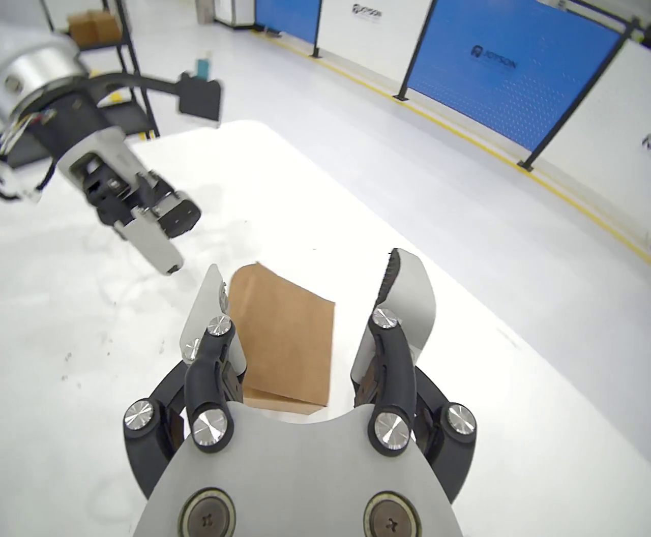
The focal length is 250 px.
Q: How far does the spot at <283, 75> lie from the point of view of this shot?
A: 2.45 m.
Q: In three-dimensional space, how far apart are the spot at <559, 259> and the spot at <446, 117>?
A: 1.83 m.
Q: Report the depth value at the spot at <559, 259>.
A: 1.46 m.
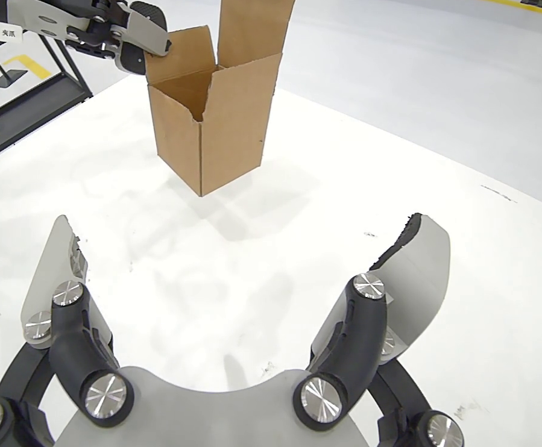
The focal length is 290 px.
Q: How far does the spot at <308, 206> lie from the point of view of this shot?
A: 0.35 m.
Q: In three-dimensional space, how far apart are the carton near <211, 125> and the black metal rack near <18, 120>?
A: 1.48 m.
Q: Report the depth value at the black metal rack near <18, 120>.
A: 1.13 m.
